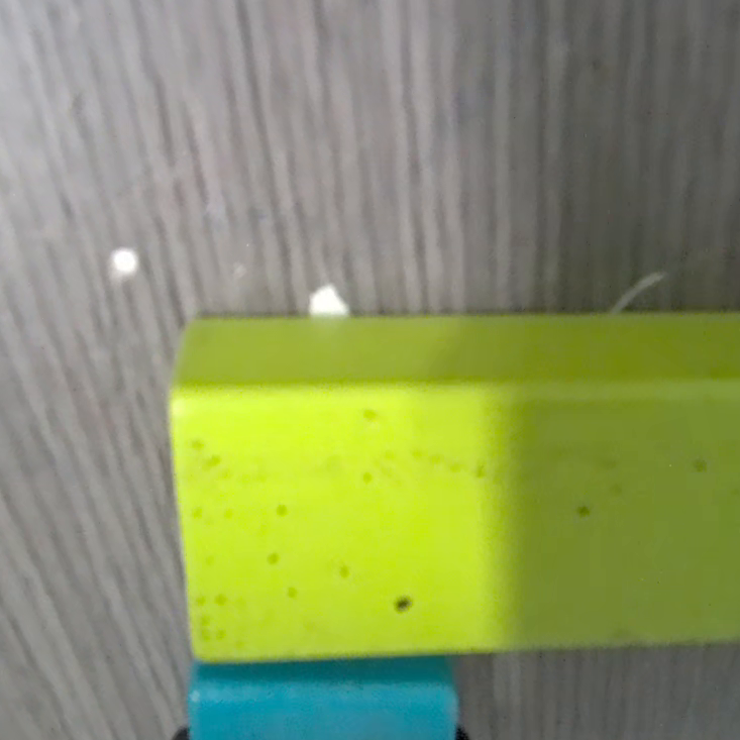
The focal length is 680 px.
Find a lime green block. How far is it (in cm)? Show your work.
Pixel: (447, 483)
Edges: (516, 316), (521, 648)
Apparent span = √((521 − 516)² + (648 − 316)²) = 332 px
Physical span ≈ 3.0 cm
Distance from the camera = focal length × physical span / apparent span = 680 × 3.0 / 332 = 6.1 cm
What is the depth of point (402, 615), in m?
0.07
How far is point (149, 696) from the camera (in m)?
0.09
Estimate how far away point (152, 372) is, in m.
0.07
